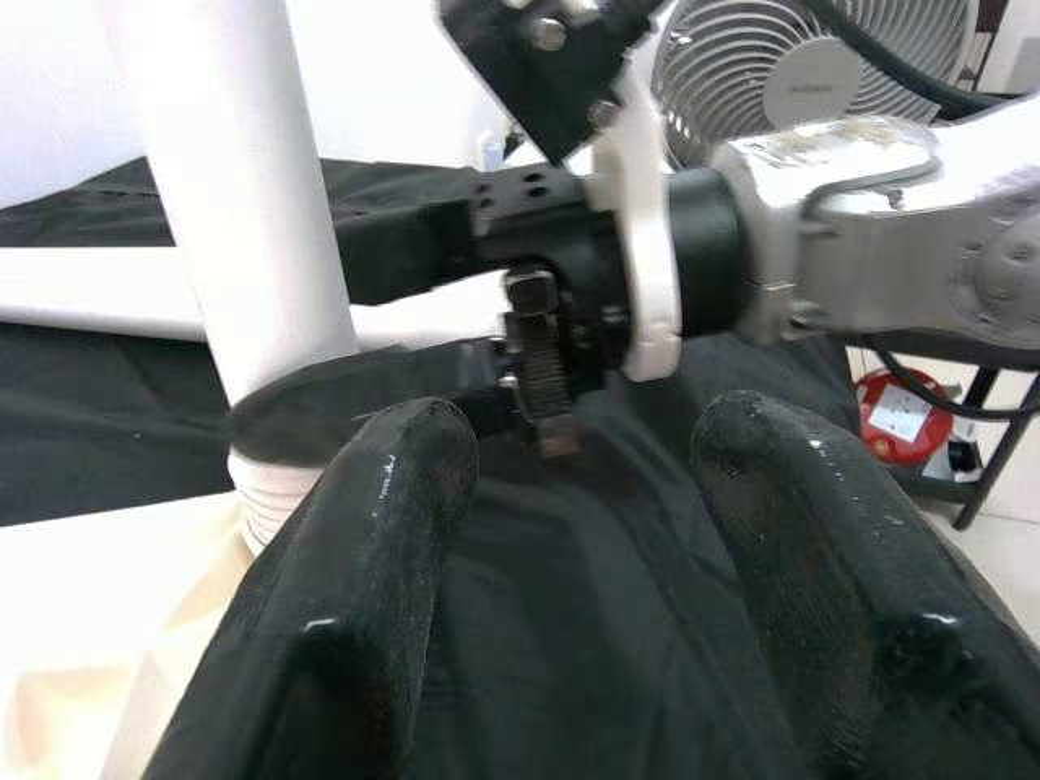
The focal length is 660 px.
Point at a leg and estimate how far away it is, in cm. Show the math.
Pixel: (236, 210)
Endpoints: (163, 203), (316, 153)
Size in the image = √((316 − 163)² + (203 − 153)²) = 161 px
True size ≈ 3.8 cm
Depth = focal length × true size / size in the image = 660 × 3.8 / 161 = 15.6 cm
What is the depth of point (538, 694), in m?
0.188
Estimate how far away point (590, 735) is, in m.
0.178
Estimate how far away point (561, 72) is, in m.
0.128
